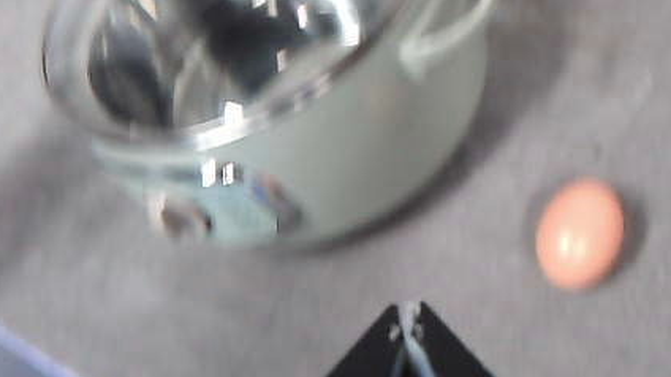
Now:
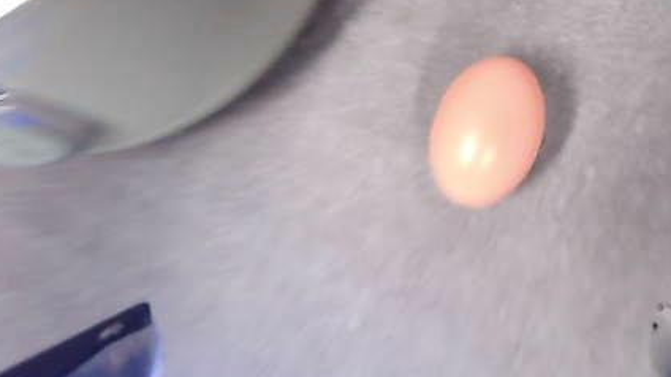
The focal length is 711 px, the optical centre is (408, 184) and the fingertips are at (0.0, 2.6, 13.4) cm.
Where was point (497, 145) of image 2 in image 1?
[589, 238]
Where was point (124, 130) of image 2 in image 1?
[313, 223]
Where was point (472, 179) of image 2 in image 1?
[569, 267]
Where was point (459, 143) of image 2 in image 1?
[560, 237]
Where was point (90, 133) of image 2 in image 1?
[293, 220]
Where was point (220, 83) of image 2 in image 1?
[385, 195]
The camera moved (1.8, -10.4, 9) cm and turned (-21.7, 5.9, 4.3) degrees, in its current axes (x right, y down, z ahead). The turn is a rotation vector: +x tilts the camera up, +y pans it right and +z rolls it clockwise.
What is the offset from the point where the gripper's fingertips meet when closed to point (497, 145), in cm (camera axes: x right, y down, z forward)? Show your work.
Same point in image 1: (589, 238)
Lens distortion: small
With the camera's turn undone = (589, 238) rotated by (21.7, -5.9, -4.3) degrees = (512, -48)
Disparity in y = -48 − 145 = -193 px
Pixels from centre = -48 − 184 = -232 px
Depth = (focal length × move down − pixels from centre × move ahead) / disparity = (711 × (-10.4) − (-232) × 9) / (-193) = (-7394.4 − (-2088)) / (-193) = -5306.4 / (-193) = 27.5 cm
Right of the camera = (x − centre x) × depth / focal length = (497 − 408) × 27.5 / 711 = 3.4 cm
Down from the camera = (y − centre y) × depth / focal length = (145 − 184) × 27.5 / 711 = -1.5 cm
From the fingertips = (right, down, depth) − fingertips = (3.4, -1.5, 27.5) − (0.0, 2.6, 13.4) = (3.4, -4.1, 14.1) cm
Would the fingertips close on that exact spot? no
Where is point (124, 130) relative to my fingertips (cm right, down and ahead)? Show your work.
Same point in image 1: (313, 223)
Lens distortion: small
With the camera's turn undone = (313, 223) rotated by (21.7, -5.9, -4.3) degrees = (222, -46)
Disparity in y = -46 − 130 = -176 px
Pixels from centre = -46 − 184 = -230 px
Depth = (focal length × move down − pixels from centre × move ahead) / disparity = (711 × (-10.4) − (-230) × 9) / (-176) = (-7394.4 − (-2070)) / (-176) = -5324.4 / (-176) = 30.3 cm
Right of the camera = (x − centre x) × depth / focal length = (124 − 408) × 30.3 / 711 = -12.1 cm
Down from the camera = (y − centre y) × depth / focal length = (130 − 184) × 30.3 / 711 = -2.3 cm
From the fingertips = (right, down, depth) − fingertips = (-12.1, -2.3, 30.3) − (0.0, 2.6, 13.4) = (-12.1, -4.9, 16.9) cm
Would the fingertips close on that exact spot? no
